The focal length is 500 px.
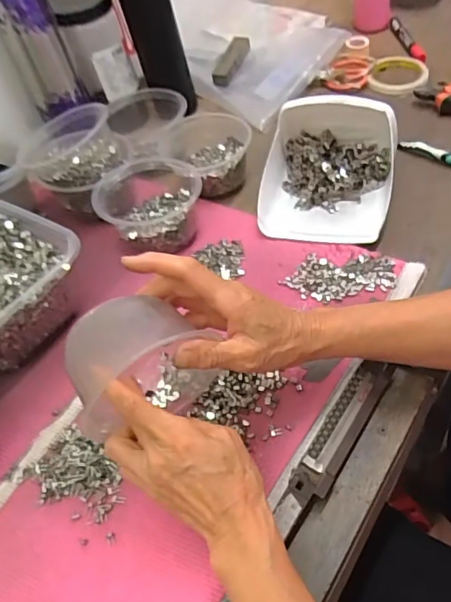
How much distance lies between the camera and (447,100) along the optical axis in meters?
0.73

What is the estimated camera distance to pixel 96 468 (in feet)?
1.46

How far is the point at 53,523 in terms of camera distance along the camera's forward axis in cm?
42.4

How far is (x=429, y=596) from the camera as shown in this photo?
0.49 meters

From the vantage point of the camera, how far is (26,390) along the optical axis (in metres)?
0.54

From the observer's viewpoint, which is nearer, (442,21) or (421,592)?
(421,592)

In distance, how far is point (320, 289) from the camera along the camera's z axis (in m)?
0.54

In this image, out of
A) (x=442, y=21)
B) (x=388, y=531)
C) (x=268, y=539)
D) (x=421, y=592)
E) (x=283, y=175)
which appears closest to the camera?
(x=268, y=539)

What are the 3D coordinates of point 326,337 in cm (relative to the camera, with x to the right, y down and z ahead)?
(8.6, 3.4, 40.1)

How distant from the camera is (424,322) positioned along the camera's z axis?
390 millimetres

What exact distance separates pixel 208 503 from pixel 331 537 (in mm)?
116

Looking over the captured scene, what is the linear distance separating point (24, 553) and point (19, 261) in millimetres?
299

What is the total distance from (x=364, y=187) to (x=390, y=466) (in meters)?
0.36

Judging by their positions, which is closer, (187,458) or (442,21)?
(187,458)

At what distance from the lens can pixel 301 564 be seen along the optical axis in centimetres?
35.9

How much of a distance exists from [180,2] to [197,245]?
534mm

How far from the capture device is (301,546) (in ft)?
1.22

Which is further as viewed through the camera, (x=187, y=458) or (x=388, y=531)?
(x=388, y=531)

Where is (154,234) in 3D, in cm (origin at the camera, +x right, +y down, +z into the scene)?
(-6.5, -5.9, 60.3)

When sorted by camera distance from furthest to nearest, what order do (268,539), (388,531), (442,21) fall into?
(442,21) → (388,531) → (268,539)

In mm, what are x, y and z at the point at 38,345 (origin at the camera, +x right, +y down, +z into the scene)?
(-175, 57, 555)

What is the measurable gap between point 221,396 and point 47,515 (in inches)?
6.88

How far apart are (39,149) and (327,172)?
33.2 centimetres
